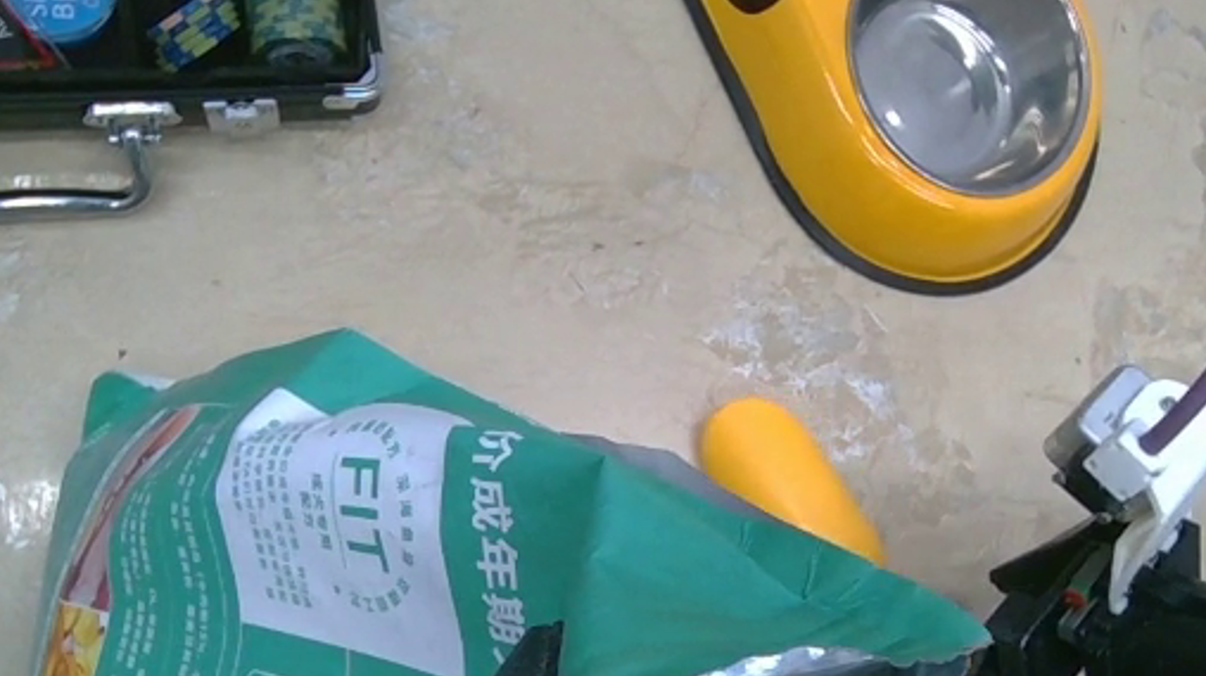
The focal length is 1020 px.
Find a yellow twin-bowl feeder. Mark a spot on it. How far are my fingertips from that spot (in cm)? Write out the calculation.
Where the fingertips would meet: pixel (573, 651), depth ≈ 14.8 cm
Yellow twin-bowl feeder: pixel (889, 13), depth ≈ 51.9 cm
Ahead = object depth − fingertip depth = 51.9 − 14.8 = 37.1 cm
Right of the fingertips ≈ 14.1 cm
Down from the fingertips ≈ -26.5 cm
Distance = √(ahead² + right² + down²) = √(37.1² + 14.1² + (-26.5)²) = 47.7 cm
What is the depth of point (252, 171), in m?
0.448
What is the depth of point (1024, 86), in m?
0.536
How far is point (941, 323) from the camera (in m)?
0.538
